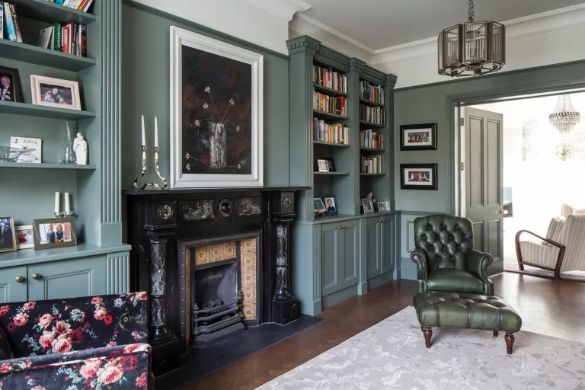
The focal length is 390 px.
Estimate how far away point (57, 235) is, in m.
2.400
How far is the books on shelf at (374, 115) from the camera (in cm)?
524.2
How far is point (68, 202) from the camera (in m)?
2.543
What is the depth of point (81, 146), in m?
2.488
